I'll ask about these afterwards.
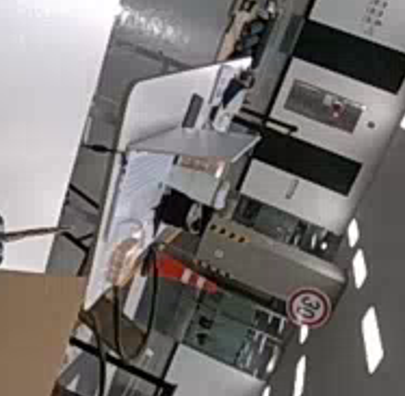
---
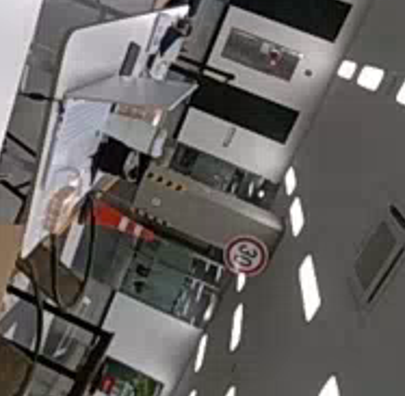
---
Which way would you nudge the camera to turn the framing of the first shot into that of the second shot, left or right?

right

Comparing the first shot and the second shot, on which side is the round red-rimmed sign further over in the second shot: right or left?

left

